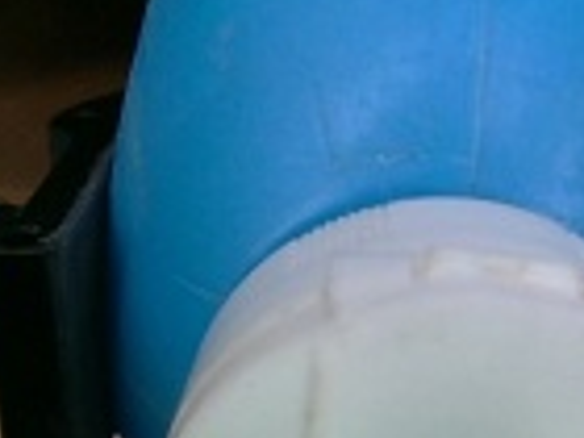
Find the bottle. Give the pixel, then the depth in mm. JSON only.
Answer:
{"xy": [435, 14], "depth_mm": 76}

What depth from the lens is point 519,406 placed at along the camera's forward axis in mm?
53

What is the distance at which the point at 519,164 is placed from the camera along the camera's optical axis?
7.5cm

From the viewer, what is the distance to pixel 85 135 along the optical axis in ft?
0.338

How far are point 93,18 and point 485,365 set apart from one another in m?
0.194

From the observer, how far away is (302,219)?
77mm

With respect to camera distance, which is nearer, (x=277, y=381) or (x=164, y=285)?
(x=277, y=381)

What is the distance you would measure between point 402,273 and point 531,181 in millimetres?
21

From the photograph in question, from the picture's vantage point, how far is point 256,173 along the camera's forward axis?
0.078 metres

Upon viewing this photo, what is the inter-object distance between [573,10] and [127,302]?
49mm

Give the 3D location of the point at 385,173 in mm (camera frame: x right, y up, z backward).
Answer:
(8, 4, -75)

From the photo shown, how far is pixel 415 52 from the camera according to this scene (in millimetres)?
76

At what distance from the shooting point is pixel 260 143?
0.078 meters

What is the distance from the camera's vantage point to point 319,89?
0.253ft

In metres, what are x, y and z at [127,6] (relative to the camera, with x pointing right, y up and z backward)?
(-0.047, 0.061, -0.256)
